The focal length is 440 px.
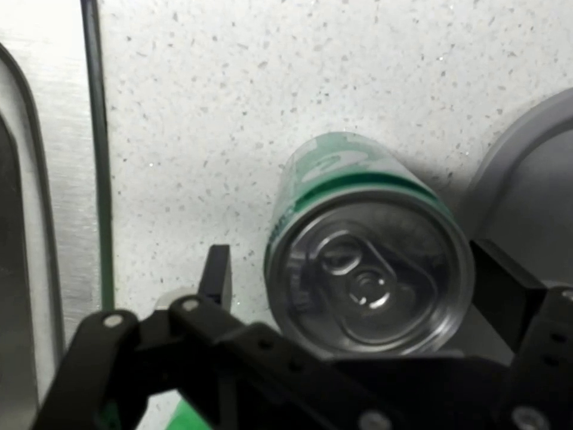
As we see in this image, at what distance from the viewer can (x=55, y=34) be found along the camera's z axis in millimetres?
195

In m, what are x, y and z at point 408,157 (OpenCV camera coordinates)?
(0.058, -0.027, 0.210)

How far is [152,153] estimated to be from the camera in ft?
0.698

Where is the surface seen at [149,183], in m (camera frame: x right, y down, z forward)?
(-0.069, -0.016, 0.217)

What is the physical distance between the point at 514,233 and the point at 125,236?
0.640ft

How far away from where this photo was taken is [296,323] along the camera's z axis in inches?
4.87

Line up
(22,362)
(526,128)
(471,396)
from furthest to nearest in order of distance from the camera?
(22,362)
(526,128)
(471,396)

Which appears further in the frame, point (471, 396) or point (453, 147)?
point (453, 147)

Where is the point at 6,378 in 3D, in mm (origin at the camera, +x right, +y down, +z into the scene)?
(-281, 164, 427)

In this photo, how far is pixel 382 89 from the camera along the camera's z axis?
201 millimetres

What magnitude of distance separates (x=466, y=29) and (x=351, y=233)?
0.131 m

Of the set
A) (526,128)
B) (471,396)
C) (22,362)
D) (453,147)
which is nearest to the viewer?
(471,396)

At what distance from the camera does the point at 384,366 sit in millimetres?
91

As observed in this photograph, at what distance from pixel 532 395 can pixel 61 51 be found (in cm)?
21.7

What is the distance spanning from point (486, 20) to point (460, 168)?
0.212ft

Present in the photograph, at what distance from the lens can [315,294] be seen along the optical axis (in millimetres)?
121

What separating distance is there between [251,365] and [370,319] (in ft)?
0.161

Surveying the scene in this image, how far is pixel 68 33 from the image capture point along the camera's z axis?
194mm

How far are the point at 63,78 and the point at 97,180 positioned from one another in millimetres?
50

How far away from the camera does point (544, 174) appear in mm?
207

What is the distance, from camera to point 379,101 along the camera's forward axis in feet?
0.665

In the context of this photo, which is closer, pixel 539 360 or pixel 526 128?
pixel 539 360

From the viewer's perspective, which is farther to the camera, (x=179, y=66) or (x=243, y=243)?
(x=243, y=243)
